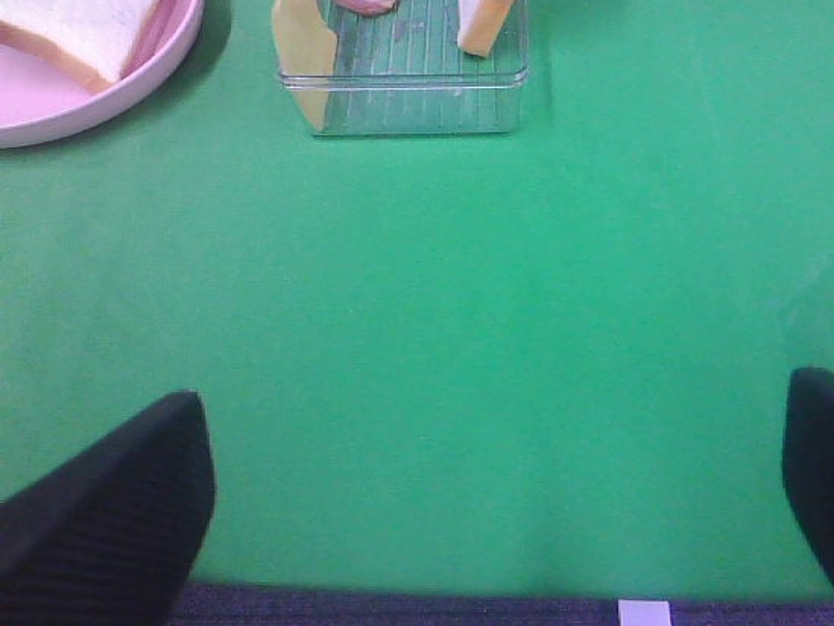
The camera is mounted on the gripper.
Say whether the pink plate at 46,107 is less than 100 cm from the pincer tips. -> Yes
